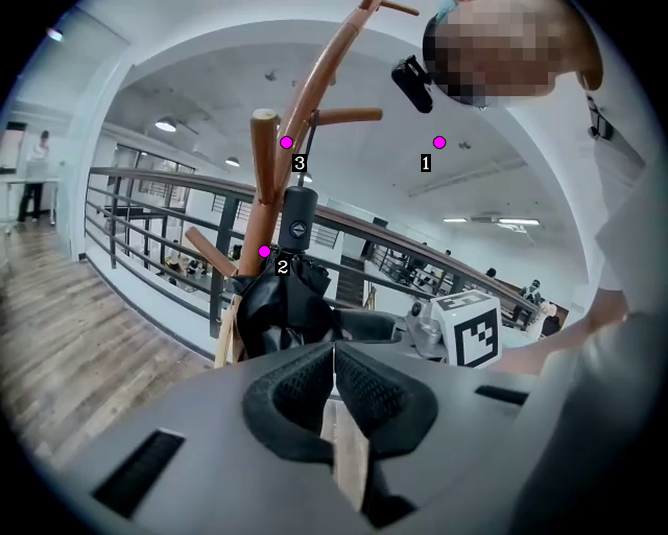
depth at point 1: 249 cm
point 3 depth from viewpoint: 14 cm
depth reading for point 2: 16 cm
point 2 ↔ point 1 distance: 427 cm
